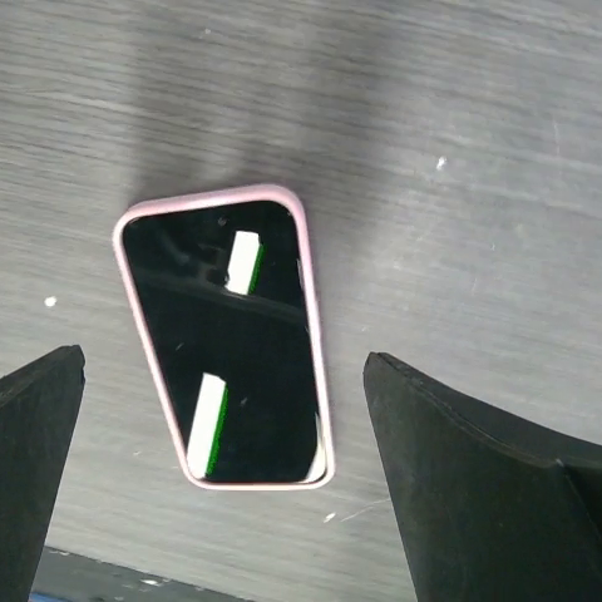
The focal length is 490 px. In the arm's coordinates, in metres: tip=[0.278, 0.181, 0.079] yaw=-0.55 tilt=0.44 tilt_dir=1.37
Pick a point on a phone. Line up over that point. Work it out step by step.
Phone: pixel (216, 264)
Going straight down, the gripper lands at: (244, 288)
Error right in the picture ≈ -0.011 m
Error up in the picture ≈ 0.010 m
Picture right, in the arm's axes = (cos(yaw), sin(yaw)) = (cos(-0.55), sin(-0.55)) = (0.853, -0.523)
Picture up, in the arm's axes = (-sin(yaw), cos(yaw)) = (0.523, 0.853)
Move = error right × picture right + error up × picture up = -0.011 × (0.853, -0.523) + 0.010 × (0.523, 0.853) = (-0.004, 0.014) m
New position = tip + move = (0.278, 0.181) + (-0.004, 0.014) = (0.274, 0.195) m
Length of the move = √((-0.004)² + 0.014²) = 0.015 m
Lined up already (within 0.02 m)? 0.015 < 0.02, so yes
